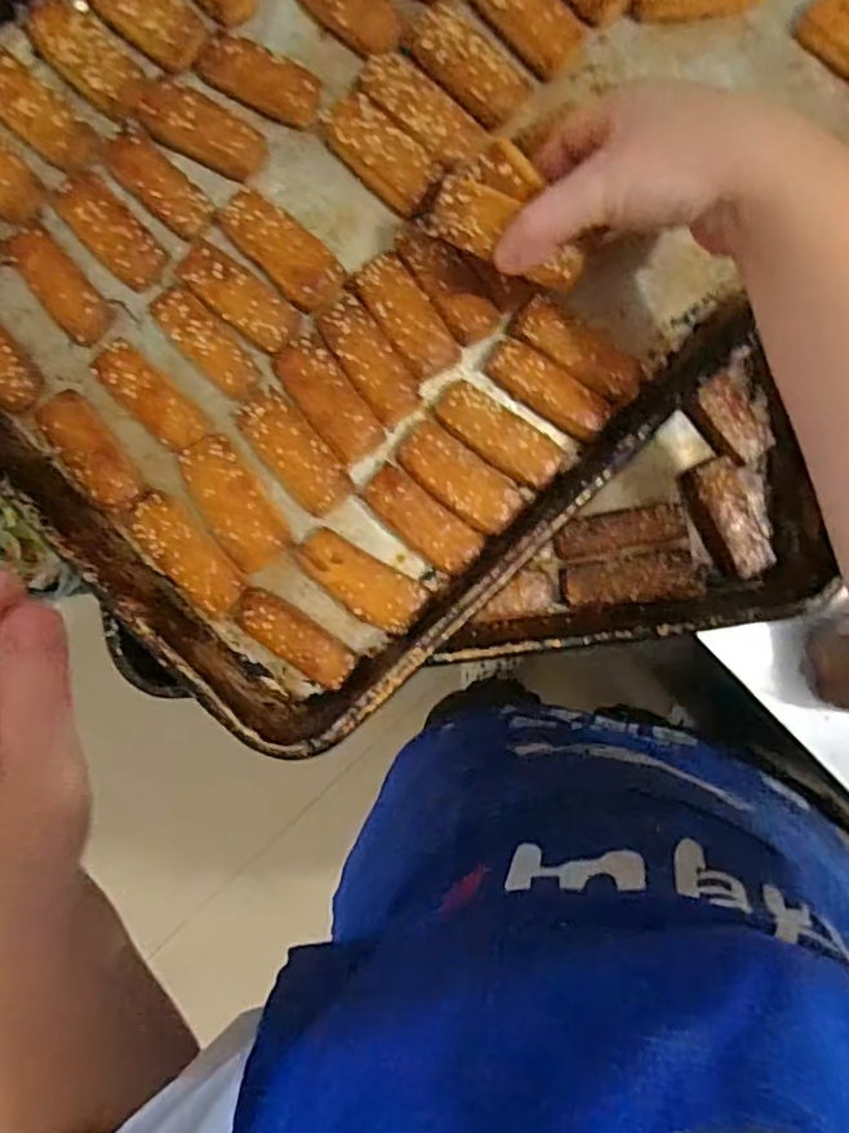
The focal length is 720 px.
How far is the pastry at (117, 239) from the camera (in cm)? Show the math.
Edges: (65, 182), (157, 283)
Physical span ≈ 7.2 cm
Apparent span = √((157 − 65)² + (283 − 182)²) = 137 px
Distance from the camera = focal length × physical span ÷ apparent span = 720 × 7.2 ÷ 137 = 37.8 cm
